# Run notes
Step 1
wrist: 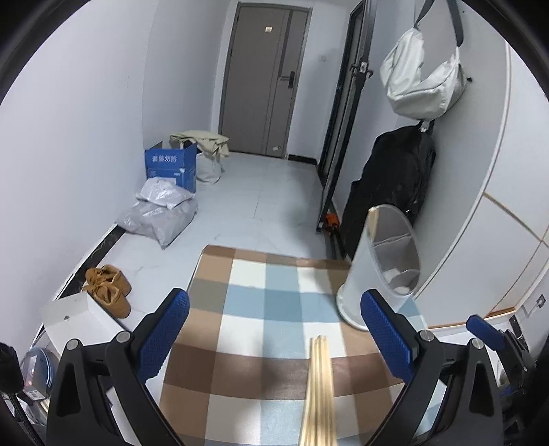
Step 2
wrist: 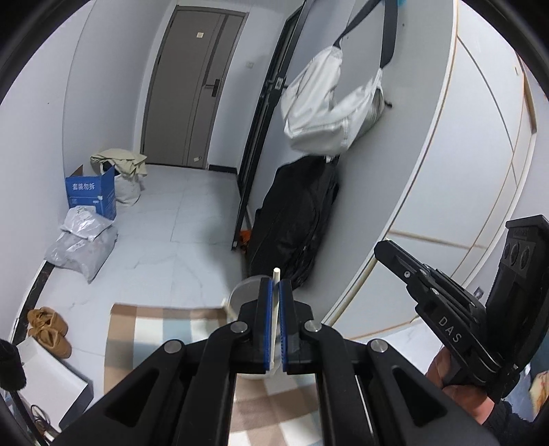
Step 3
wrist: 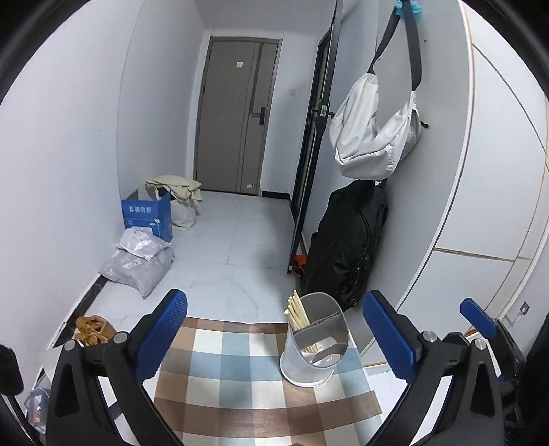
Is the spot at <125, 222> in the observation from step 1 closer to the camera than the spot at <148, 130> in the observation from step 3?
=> Yes
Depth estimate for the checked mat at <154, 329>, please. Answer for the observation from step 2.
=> 0.357 metres
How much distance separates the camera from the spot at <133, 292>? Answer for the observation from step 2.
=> 0.825 metres
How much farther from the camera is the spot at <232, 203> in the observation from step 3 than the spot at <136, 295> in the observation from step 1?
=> 1.568 metres
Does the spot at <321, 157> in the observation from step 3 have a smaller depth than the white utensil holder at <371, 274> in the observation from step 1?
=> No
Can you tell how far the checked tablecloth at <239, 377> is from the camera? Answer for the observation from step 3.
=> 0.352 metres
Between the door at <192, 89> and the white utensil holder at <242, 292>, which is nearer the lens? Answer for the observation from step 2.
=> The white utensil holder
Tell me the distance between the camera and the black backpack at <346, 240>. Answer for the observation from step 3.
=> 0.572 metres
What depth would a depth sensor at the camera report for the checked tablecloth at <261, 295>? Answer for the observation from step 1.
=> 0.346 metres
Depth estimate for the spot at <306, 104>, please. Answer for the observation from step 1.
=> 2.090 metres
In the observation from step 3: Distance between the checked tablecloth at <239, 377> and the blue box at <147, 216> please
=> 1.169 metres
